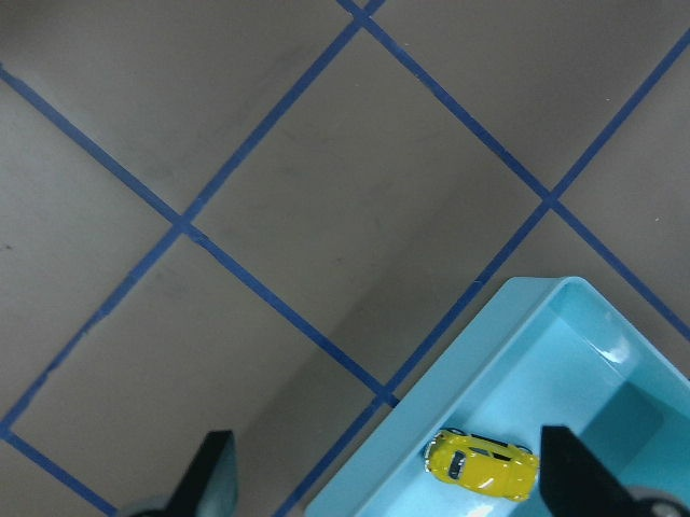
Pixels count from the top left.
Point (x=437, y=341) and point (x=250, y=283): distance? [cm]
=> Around 18.0cm
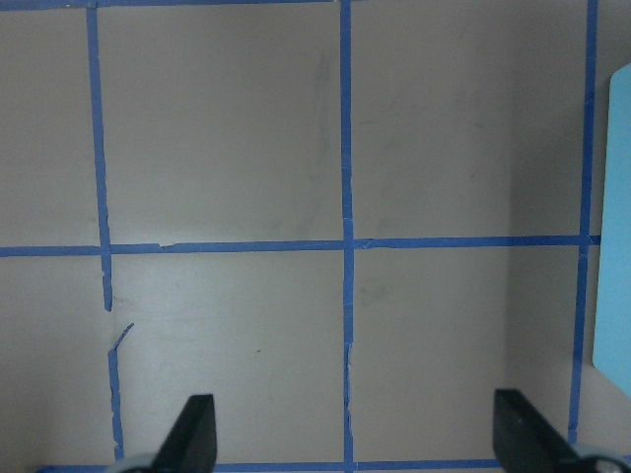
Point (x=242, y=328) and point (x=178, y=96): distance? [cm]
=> Around 24.1cm
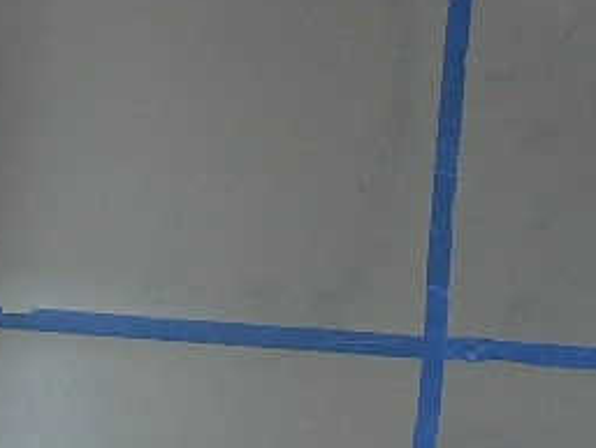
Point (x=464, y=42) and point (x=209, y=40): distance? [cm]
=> Around 11.0cm
